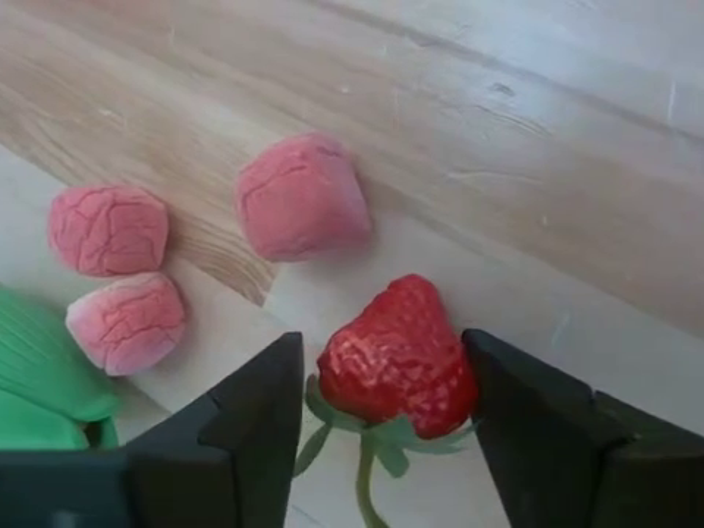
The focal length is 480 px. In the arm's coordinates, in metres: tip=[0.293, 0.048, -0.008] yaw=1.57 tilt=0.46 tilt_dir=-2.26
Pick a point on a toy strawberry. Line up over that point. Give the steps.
Toy strawberry: at (393, 393)
Where the gripper would land: (385, 348)
Gap right in the image ≈ 0.007 m
Gap up in the image ≈ -0.004 m
Image right, in the arm's axes = (cos(yaw), sin(yaw)) = (cos(1.57), sin(1.57)) = (0.001, 1.000)
Image up, in the arm's axes = (-sin(yaw), cos(yaw)) = (-1.000, 0.001)
Move = gap right · image right + gap up · image up = 0.007 · (0.001, 1.000) + (-0.004) · (-1.000, 0.001) = (0.004, 0.007) m
Goal = tip + move = (0.293, 0.048) + (0.004, 0.007) = (0.297, 0.055) m
Distance to move = √(0.004² + 0.007²) = 0.008 m
Already lined up (within 0.02 m)? 0.008 < 0.02, so yes
